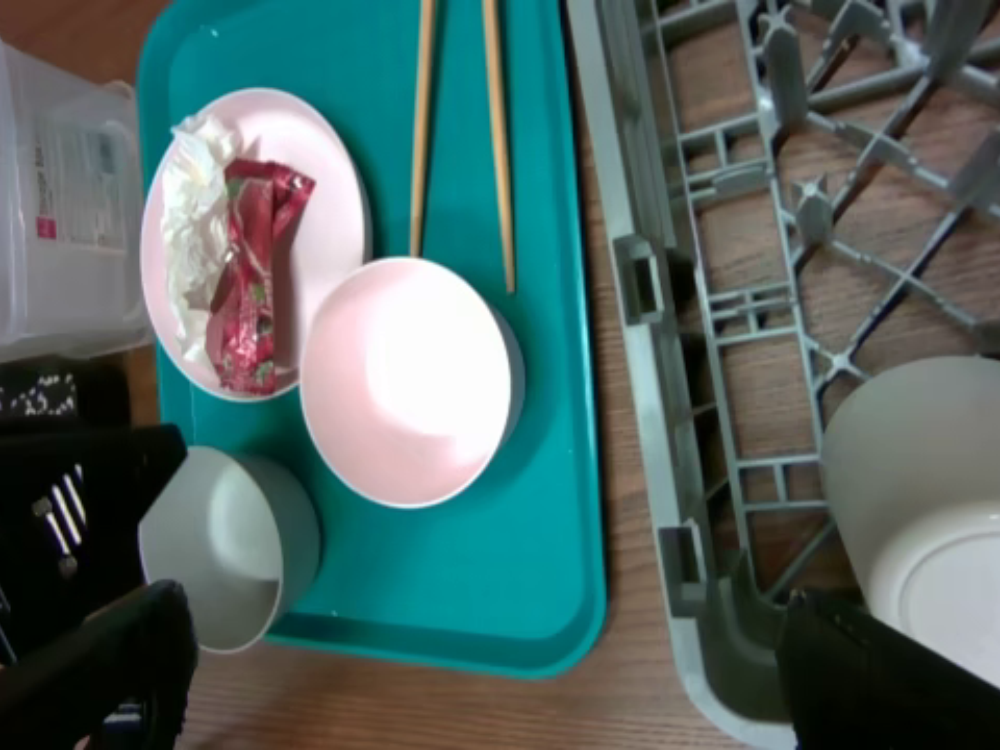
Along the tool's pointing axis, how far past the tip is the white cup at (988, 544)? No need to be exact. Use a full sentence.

The approach depth from the fingertips to the white cup at (988, 544) is about 5 cm.

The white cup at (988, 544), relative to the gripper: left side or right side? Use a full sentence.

The lateral correction needed for the white cup at (988, 544) is to the right.

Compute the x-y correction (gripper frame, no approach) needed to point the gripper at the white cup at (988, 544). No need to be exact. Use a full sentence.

The sideways and vertical offset from the gripper's axis to the white cup at (988, 544) is 11 cm right and 3 cm down.

